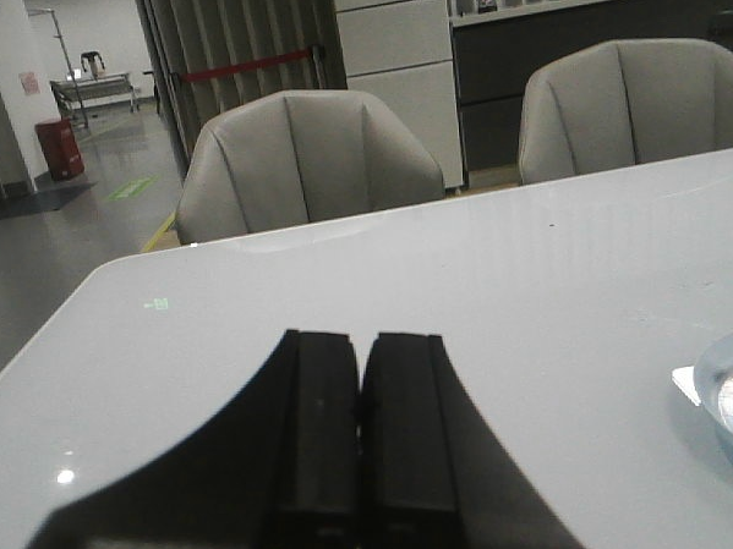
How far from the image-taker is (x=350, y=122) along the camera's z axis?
1.145 meters

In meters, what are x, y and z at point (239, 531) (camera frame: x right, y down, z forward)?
(-0.013, 0.027, 0.065)

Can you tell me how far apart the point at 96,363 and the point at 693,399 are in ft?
1.713

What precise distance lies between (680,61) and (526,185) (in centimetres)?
37.1

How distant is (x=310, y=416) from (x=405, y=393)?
1.6cm

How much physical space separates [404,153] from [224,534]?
1074 mm

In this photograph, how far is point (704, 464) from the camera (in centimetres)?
36.0

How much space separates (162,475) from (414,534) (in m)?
0.030

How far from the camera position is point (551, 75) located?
1.076 metres

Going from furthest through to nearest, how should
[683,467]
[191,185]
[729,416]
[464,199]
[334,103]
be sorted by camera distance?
1. [334,103]
2. [191,185]
3. [464,199]
4. [729,416]
5. [683,467]

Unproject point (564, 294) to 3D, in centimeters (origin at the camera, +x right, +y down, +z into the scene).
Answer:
(19.0, 1.8, 57.9)

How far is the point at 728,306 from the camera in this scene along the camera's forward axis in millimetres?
511

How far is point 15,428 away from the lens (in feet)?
1.697

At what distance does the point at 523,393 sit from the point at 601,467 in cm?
8.8

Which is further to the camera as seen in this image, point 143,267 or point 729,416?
point 143,267

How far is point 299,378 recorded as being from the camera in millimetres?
100

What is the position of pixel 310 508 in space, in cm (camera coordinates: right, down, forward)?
(-0.7, 2.8, 7.4)

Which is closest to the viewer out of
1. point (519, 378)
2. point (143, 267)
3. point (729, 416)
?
point (729, 416)

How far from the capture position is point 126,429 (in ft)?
1.605

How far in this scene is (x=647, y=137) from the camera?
1.084 meters

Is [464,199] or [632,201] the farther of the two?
[464,199]

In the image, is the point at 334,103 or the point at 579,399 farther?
the point at 334,103

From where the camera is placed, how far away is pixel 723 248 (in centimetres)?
61.6
